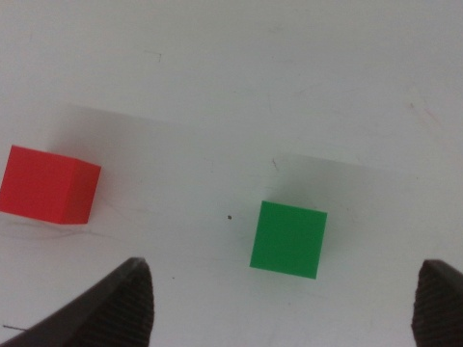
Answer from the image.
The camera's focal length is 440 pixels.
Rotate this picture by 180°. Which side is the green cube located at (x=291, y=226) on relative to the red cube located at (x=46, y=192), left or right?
Left.

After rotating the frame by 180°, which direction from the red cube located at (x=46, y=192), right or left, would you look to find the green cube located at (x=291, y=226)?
Left.

